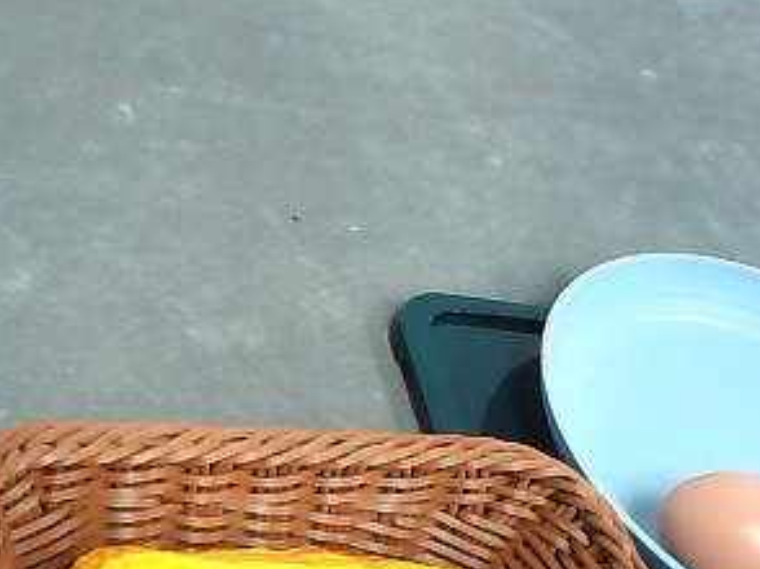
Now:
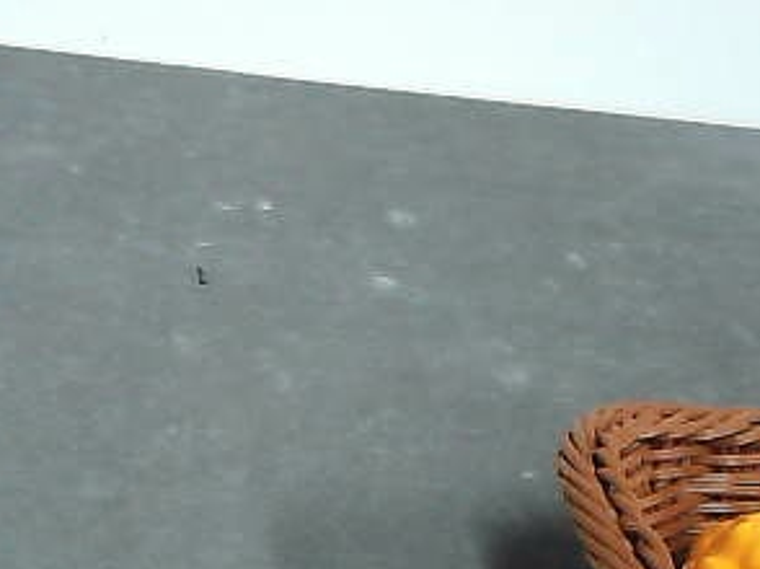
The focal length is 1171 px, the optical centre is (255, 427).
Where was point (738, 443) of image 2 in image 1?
[133, 463]
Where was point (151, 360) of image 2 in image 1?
out of view
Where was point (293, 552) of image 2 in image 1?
out of view
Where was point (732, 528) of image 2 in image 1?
out of view
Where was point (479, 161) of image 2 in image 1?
out of view
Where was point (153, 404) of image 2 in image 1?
out of view
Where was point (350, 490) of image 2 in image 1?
out of view
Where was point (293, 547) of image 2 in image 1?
out of view
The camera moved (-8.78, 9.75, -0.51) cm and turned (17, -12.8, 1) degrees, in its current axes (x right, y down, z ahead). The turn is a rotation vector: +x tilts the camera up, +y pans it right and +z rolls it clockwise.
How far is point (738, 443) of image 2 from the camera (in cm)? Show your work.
Same point in image 1: (133, 463)
Lens distortion: small
Corrected for the turn = (133, 463) rotated by (-17, 12.8, -1) degrees = (402, 827)
Parallax in y = 827 - 443 = 384 px
Pixels from centre = 827 - 427 = 400 px
Depth = (focal length * move down - pixels from centre * move ahead) / parallax = (1171 * 9.75 - 400 * (-0.51)) / 384 = (11417.25 - (-204)) / 384 = 11621.25 / 384 = 30.3 cm
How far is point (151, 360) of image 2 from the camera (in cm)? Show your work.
Same point in image 1: out of view, so can't triangulate
Estimated depth ~ 42.1 cm
